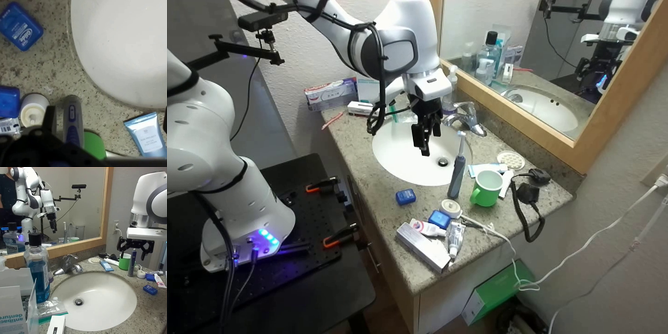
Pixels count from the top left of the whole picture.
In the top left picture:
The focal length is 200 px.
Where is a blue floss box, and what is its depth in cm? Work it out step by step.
Pixel: (19, 26)
Opposite edges: (7, 39), (29, 15)
Apparent size = √((29 - 7)² + (39 - 15)²) = 33 px
Physical size ≈ 4.2 cm
Distance from the camera = focal length × physical size / apparent size = 200 × 4.2 / 33 = 25.5 cm
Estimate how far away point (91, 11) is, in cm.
26.7
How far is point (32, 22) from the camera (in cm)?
24.9
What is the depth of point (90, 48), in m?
0.292
